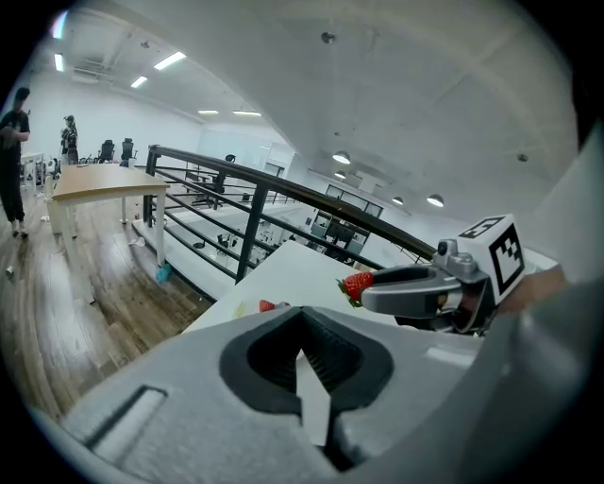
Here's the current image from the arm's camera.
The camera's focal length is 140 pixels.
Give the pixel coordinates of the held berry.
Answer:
(x=358, y=283)
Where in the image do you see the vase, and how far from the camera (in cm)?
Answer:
I'd need a view that shows the vase, and this one doesn't.
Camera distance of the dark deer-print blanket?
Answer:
I can't tell, because I don't see any dark deer-print blanket.
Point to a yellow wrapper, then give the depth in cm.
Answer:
I can't find the yellow wrapper in this picture.
